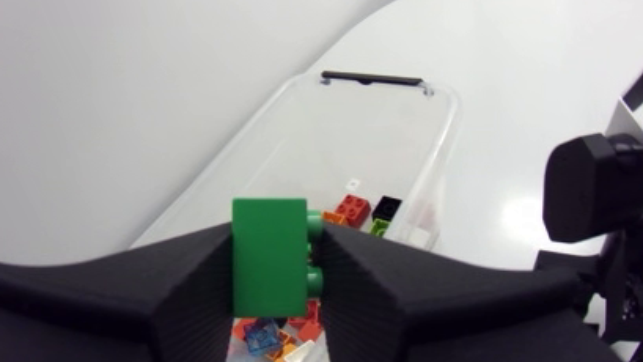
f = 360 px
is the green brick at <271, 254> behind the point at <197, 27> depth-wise no
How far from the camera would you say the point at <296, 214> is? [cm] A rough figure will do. Around 10 cm.
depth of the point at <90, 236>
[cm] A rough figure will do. Its depth is about 44 cm.
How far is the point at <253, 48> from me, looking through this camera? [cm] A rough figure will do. Looks like 55 cm.
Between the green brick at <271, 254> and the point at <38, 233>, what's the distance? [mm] Roughly 489 mm.
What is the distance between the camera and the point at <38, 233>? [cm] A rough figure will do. Roughly 39 cm.
